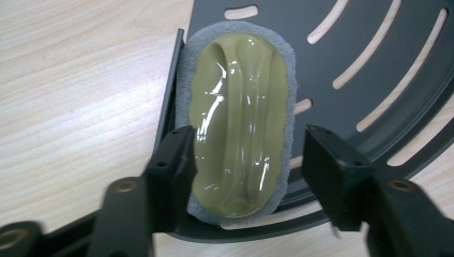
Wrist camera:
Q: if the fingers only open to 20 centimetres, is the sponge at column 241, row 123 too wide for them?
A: No
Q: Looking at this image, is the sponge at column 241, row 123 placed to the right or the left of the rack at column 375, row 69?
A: Left
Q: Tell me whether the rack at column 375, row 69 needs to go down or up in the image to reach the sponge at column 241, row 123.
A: Down
